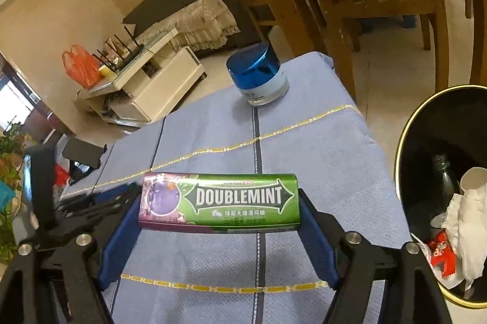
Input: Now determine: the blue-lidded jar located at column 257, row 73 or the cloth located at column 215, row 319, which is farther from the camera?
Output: blue-lidded jar
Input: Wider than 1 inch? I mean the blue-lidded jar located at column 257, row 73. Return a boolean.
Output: True
